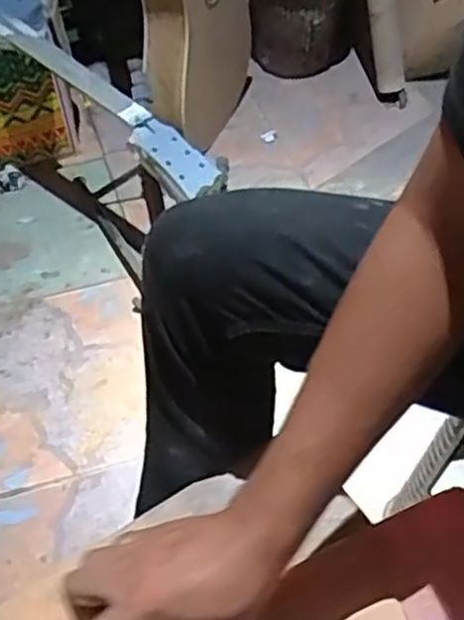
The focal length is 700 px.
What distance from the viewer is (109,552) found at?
0.456 metres

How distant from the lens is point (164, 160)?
44.01 inches

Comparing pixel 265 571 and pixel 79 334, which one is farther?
pixel 79 334

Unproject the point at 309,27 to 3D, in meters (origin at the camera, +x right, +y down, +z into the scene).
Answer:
(0.181, -0.655, 1.668)

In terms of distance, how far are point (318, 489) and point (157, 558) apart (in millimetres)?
110

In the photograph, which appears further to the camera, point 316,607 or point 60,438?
point 60,438

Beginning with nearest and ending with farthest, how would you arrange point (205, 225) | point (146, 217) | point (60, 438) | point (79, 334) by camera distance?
1. point (205, 225)
2. point (60, 438)
3. point (79, 334)
4. point (146, 217)

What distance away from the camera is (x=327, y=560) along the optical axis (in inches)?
21.69

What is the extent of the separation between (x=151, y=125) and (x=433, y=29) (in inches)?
34.55

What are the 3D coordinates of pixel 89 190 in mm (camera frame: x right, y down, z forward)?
(-288, -239, 1442)

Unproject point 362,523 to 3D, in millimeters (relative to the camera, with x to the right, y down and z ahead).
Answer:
(106, 174, 564)

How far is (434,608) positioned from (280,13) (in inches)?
55.60

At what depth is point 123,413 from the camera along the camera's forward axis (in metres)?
1.141

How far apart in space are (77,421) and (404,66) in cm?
112.4

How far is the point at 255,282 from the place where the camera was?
507 mm

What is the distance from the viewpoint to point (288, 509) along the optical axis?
1.382ft

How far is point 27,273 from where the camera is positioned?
1342mm

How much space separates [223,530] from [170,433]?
0.175 meters

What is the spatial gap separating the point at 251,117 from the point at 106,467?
0.933m

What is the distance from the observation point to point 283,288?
505mm

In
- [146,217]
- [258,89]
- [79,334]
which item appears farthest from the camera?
[258,89]

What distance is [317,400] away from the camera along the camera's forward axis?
42.9 centimetres
